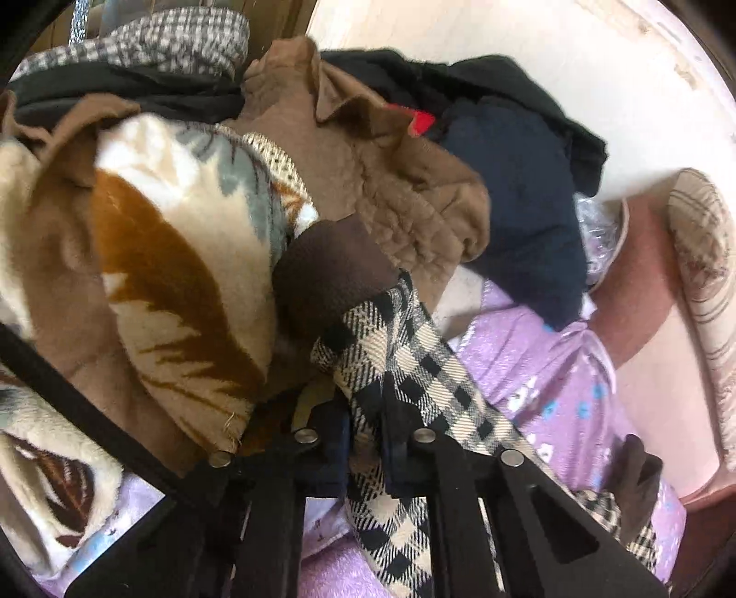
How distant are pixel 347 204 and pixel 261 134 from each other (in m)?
0.073

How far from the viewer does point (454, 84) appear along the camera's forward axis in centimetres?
26.6

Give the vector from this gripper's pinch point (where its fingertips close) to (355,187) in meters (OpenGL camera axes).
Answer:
(-0.007, 0.113, -0.043)

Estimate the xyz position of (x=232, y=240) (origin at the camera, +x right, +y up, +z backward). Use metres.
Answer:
(-0.054, 0.027, -0.103)

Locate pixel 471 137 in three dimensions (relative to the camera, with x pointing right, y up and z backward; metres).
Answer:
(0.085, 0.137, -0.186)

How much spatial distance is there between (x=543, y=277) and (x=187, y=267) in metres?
0.254

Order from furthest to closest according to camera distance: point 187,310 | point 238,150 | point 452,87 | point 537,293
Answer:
point 452,87
point 537,293
point 238,150
point 187,310

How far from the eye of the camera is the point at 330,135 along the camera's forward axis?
167 millimetres

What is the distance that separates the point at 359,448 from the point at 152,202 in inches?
4.48

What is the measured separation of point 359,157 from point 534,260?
163mm

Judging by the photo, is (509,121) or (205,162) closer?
(205,162)

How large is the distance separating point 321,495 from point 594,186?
59.1 cm

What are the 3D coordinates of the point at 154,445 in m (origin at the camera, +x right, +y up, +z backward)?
(-0.086, -0.056, -0.080)

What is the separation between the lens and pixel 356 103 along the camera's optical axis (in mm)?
155

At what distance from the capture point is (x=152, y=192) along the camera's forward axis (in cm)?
7.2

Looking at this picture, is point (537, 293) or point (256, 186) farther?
point (537, 293)

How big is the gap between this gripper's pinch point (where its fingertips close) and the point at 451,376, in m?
0.044

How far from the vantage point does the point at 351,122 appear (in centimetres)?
16.5

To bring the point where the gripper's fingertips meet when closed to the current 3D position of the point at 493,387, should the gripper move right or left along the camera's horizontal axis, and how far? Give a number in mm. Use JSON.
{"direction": "right", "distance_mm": 87}

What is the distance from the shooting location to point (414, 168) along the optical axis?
0.534 ft

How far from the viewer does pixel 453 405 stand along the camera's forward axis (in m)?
0.128

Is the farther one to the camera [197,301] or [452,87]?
[452,87]

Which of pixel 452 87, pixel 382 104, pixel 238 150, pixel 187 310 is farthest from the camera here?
pixel 452 87

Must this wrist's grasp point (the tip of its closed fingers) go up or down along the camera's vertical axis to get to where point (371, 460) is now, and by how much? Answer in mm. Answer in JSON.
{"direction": "down", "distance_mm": 20}

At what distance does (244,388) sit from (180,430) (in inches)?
1.34

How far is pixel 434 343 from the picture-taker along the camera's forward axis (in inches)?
5.60

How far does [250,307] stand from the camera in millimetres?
110
